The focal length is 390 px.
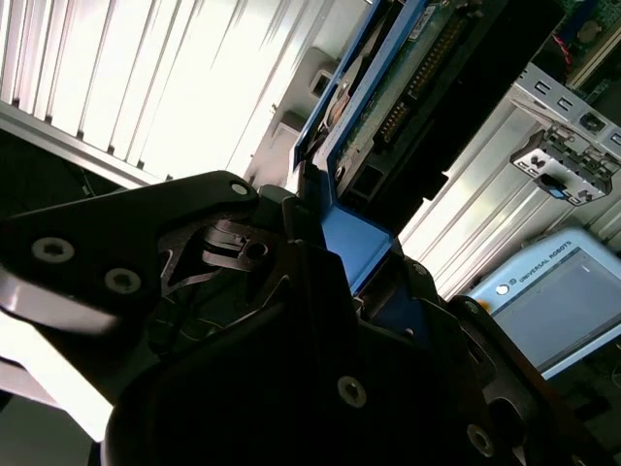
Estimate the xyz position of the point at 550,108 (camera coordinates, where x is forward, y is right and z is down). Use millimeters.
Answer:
(274, 174, -89)

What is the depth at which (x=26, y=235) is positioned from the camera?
0.218ft

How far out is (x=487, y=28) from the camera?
10.8 cm

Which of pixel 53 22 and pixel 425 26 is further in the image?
pixel 53 22

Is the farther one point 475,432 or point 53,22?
point 53,22

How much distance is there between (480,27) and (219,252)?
98 mm

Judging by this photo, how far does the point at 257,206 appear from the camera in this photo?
114 millimetres

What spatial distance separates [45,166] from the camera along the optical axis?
1.392 m

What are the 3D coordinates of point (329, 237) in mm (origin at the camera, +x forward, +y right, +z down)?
(130, 7, 2)

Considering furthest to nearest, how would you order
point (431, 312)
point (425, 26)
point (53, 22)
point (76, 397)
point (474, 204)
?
1. point (474, 204)
2. point (53, 22)
3. point (425, 26)
4. point (431, 312)
5. point (76, 397)

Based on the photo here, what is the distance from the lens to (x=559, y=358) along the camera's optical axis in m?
0.601

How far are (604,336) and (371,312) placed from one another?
2.075 feet

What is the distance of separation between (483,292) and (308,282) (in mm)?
519

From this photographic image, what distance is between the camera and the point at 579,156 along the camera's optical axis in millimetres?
341

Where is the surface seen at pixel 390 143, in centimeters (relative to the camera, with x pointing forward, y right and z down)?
(12.7, 2.7, -2.9)

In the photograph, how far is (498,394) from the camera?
0.339 feet

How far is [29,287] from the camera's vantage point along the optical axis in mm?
61

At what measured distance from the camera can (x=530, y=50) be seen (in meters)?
0.108

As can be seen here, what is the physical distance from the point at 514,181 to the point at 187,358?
1.699 feet

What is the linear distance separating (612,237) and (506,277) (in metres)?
0.156

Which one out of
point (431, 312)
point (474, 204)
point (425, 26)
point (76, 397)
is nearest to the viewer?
point (76, 397)

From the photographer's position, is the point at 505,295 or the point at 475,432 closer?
the point at 475,432

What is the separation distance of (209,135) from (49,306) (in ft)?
1.443
